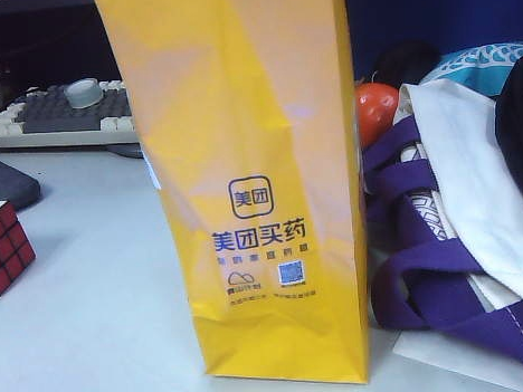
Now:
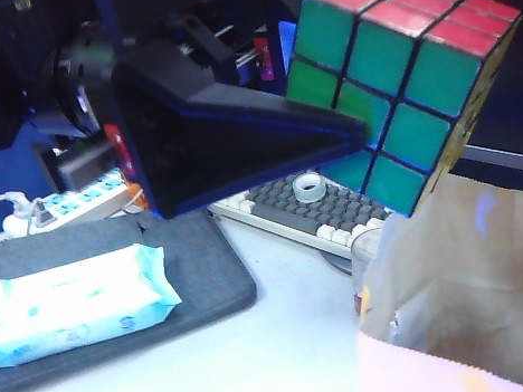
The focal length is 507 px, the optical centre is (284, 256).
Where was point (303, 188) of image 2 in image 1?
[77, 95]
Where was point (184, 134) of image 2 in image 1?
out of view
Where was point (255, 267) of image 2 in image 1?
[37, 176]
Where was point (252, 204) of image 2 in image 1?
[22, 124]
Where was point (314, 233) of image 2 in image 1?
[97, 128]
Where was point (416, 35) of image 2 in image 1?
out of view
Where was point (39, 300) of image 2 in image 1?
out of view
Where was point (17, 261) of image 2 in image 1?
out of view
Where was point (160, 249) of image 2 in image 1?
out of view
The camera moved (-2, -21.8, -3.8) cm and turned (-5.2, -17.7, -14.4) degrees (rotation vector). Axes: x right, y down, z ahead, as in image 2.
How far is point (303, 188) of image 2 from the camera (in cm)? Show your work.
Same point in image 1: (77, 95)
Lens distortion: small
With the camera's turn undone = (77, 95) rotated by (5.2, 17.7, 14.4) degrees = (288, 28)
Disparity in y = 28 - 188 = -160 px
Pixels from centre = 28 - 256 = -228 px
Depth = (focal length * move down - pixels from centre * move ahead) / disparity = (507 * (-21.8) - (-228) * (-3.8)) / (-160) = (-11052.6 - 866.4) / (-160) = -11919 / (-160) = 74.5 cm
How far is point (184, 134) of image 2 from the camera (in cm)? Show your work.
Same point in image 1: out of view, so can't triangulate
Estimated depth: about 18.4 cm
